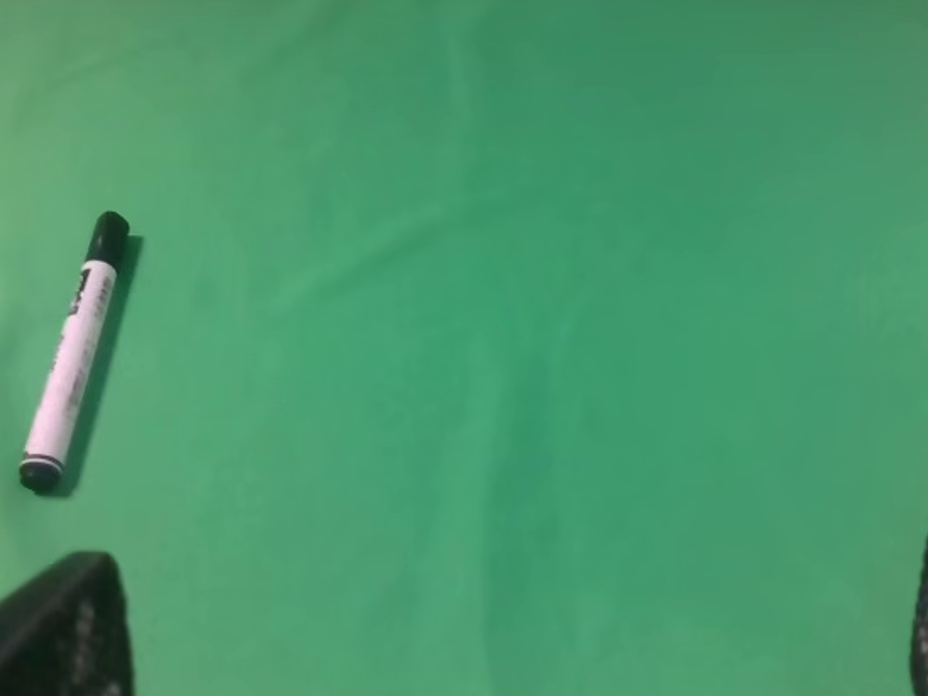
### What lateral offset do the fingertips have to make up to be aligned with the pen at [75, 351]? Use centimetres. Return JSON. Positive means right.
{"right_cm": -17.7}

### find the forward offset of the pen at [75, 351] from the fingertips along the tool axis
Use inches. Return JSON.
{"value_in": 11.9}

